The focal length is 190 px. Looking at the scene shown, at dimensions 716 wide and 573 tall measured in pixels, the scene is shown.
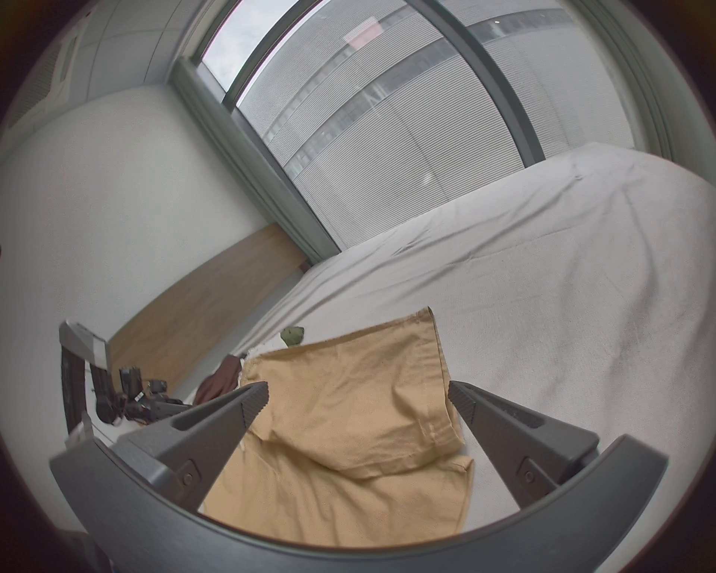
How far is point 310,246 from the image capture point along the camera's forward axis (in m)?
1.420

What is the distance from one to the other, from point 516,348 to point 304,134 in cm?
150.9

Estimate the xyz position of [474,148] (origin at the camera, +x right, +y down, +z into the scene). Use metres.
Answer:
(0.614, -0.721, 0.776)

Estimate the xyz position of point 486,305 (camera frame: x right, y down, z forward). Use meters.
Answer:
(0.194, 0.028, 0.256)

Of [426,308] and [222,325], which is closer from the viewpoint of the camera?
[426,308]

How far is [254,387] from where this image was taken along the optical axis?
8.3 cm

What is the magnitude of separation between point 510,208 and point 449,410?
0.552 metres

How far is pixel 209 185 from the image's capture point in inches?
42.69

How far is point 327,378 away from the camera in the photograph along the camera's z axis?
1.074 feet

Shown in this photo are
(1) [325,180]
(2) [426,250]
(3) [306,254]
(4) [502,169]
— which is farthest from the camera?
(3) [306,254]

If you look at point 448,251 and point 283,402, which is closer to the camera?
point 283,402

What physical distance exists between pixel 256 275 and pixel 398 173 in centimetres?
107.4

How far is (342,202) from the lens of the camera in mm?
1273

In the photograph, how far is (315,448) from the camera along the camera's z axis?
18.7 centimetres

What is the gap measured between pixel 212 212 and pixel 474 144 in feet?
5.384

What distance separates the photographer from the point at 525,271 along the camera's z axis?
24.9 cm

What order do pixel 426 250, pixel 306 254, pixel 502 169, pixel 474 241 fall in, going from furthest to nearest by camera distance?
pixel 306 254 → pixel 502 169 → pixel 426 250 → pixel 474 241

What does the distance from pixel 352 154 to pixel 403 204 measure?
1.458 ft

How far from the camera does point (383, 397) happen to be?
0.755 feet

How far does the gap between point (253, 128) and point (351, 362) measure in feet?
5.920

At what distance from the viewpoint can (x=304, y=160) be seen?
1.185 metres

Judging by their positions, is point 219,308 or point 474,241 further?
point 219,308

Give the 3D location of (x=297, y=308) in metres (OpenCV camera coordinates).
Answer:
(-0.263, 0.094, 0.827)
